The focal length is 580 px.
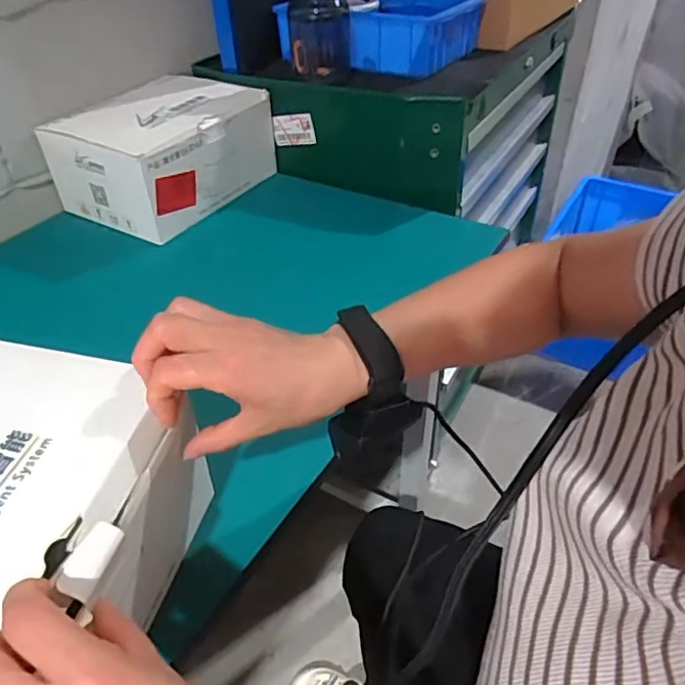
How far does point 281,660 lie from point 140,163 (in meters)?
0.900

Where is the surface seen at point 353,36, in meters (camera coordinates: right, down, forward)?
(0.016, -0.451, 0.855)

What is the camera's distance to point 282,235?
2.716ft

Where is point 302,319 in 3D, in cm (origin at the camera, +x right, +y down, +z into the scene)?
(-6.0, -3.4, 85.6)

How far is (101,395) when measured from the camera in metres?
0.380

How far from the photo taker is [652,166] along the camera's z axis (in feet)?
7.750

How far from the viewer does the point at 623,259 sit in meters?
0.390

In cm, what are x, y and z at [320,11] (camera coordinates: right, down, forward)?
(-3.0, -45.7, 80.4)

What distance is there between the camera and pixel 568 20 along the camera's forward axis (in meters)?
1.170

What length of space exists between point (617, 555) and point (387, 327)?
0.216 m

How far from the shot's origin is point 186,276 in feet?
2.601

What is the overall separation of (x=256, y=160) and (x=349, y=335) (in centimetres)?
58.2

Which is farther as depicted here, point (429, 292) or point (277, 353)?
point (429, 292)

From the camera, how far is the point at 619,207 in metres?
1.911

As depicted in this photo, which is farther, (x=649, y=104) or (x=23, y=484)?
(x=649, y=104)

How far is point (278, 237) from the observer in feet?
2.719

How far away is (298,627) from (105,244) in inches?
31.59

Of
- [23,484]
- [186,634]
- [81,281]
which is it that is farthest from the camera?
[81,281]

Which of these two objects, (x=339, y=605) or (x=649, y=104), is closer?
(x=339, y=605)

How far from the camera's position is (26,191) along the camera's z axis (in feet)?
2.709

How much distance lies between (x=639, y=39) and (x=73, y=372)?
2.078 metres

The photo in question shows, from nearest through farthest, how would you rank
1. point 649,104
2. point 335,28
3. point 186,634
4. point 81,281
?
point 186,634 < point 81,281 < point 335,28 < point 649,104

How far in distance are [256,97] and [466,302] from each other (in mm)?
600
